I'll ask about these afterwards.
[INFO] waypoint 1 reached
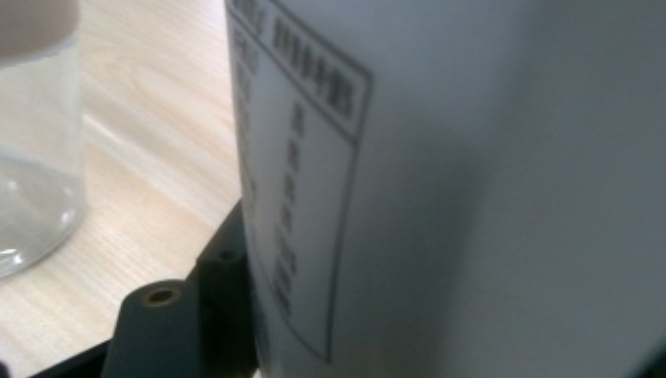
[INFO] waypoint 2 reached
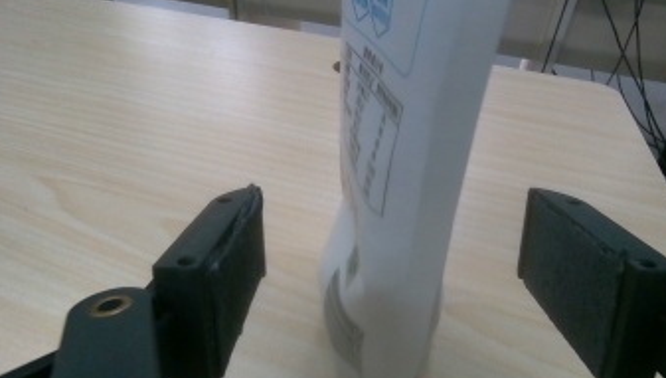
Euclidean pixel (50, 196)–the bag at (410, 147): 229 mm
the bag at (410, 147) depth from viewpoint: 82 mm
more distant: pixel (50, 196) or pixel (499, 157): Pixel (499, 157)
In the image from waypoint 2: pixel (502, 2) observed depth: 67 mm
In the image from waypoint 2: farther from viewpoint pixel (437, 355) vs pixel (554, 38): Pixel (554, 38)
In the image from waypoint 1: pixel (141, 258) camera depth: 163 mm
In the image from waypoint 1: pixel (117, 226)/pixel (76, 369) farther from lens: Pixel (117, 226)
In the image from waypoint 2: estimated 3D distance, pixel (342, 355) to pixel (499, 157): 199 mm
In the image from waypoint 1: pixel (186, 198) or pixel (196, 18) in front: Pixel (186, 198)
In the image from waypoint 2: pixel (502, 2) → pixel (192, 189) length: 214 mm
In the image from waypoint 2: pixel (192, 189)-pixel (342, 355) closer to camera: Pixel (342, 355)
